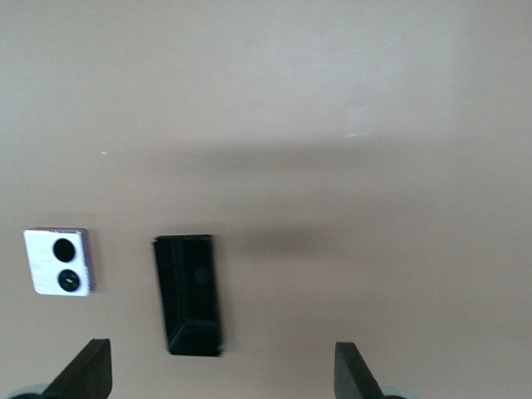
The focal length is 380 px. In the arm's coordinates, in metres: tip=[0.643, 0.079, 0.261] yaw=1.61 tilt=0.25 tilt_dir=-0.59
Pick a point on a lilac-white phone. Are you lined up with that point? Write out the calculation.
Lilac-white phone: pixel (59, 261)
Going straight down, the gripper lands at: (274, 192)
Gap right in the image ≈ -0.263 m
Gap up in the image ≈ -0.086 m
Image right, in the arm's axes = (cos(yaw), sin(yaw)) = (cos(1.61), sin(1.61)) = (-0.039, 0.999)
Image up, in the arm's axes = (-sin(yaw), cos(yaw)) = (-0.999, -0.039)
Move = gap right × image right + gap up × image up = -0.263 × (-0.039, 0.999) + (-0.086) × (-0.999, -0.039) = (0.096, -0.259) m
New position = tip + move = (0.643, 0.079) + (0.096, -0.259) = (0.739, -0.180) m
Length of the move = √(0.096² + (-0.259)²) = 0.276 m
Lined up (within 0.02 m)? 0.276 ≥ 0.02, so no
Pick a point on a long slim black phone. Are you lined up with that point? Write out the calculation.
Long slim black phone: pixel (188, 293)
Going straight down, the gripper lands at: (274, 192)
Gap right in the image ≈ -0.102 m
Gap up in the image ≈ -0.122 m
Image right, in the arm's axes = (cos(yaw), sin(yaw)) = (cos(1.61), sin(1.61)) = (-0.039, 0.999)
Image up, in the arm's axes = (-sin(yaw), cos(yaw)) = (-0.999, -0.039)
Move = gap right × image right + gap up × image up = -0.102 × (-0.039, 0.999) + (-0.122) × (-0.999, -0.039) = (0.126, -0.097) m
New position = tip + move = (0.643, 0.079) + (0.126, -0.097) = (0.769, -0.018) m
Length of the move = √(0.126² + (-0.097)²) = 0.159 m
Lined up (within 0.02 m)? 0.159 ≥ 0.02, so no
